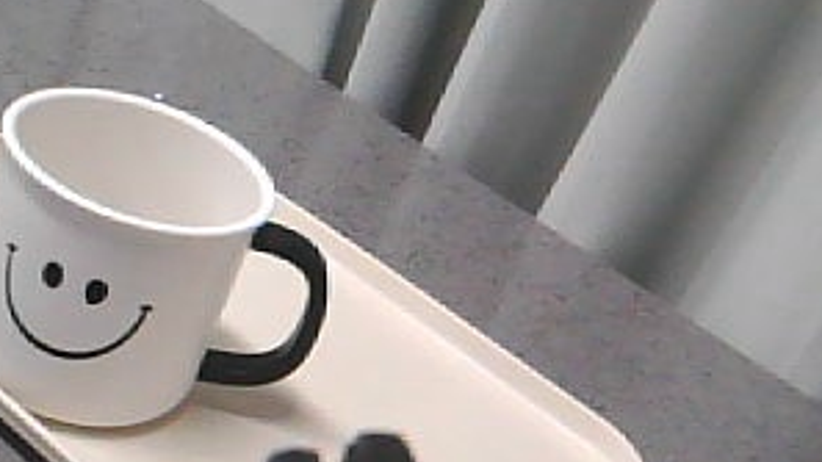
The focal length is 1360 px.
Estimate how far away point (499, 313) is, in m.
0.649
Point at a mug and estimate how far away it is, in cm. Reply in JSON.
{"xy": [98, 355], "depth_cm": 43.9}
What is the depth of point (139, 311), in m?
0.433
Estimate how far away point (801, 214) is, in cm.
68.5
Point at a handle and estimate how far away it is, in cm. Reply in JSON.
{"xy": [228, 369], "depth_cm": 48.6}
